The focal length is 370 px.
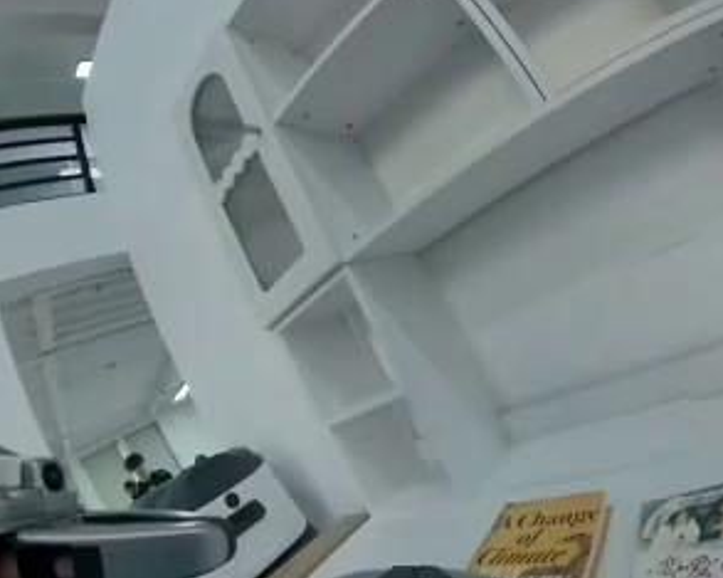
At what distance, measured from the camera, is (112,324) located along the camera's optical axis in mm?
3005

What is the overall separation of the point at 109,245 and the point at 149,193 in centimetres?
58.9

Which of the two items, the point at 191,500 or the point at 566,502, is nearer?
the point at 566,502

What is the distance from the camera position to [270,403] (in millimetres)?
1409

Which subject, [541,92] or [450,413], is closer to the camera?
[541,92]

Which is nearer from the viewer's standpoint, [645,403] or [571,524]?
[571,524]

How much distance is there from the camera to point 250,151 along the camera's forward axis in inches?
30.96

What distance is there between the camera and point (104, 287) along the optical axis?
2.548m

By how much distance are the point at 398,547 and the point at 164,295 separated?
176.1 centimetres

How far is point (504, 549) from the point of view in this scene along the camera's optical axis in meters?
0.368

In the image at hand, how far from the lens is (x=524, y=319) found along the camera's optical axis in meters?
0.729

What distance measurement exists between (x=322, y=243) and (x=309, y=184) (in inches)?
4.86

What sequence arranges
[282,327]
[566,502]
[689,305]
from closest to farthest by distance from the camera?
[566,502] < [689,305] < [282,327]

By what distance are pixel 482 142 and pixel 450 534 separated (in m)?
0.748

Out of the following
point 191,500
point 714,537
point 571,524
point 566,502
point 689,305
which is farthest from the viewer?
point 191,500

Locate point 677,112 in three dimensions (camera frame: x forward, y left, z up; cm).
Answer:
(50.1, -51.4, 33.5)

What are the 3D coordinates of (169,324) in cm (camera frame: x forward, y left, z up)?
(191.4, 102.2, -15.6)

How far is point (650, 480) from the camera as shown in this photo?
36.9 cm

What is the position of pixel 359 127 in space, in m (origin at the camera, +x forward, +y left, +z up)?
(0.885, 0.011, 0.381)

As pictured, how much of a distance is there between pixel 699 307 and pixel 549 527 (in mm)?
477

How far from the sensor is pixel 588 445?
1.818 feet

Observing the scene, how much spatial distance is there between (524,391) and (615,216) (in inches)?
16.02

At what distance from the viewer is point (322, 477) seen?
1286 mm
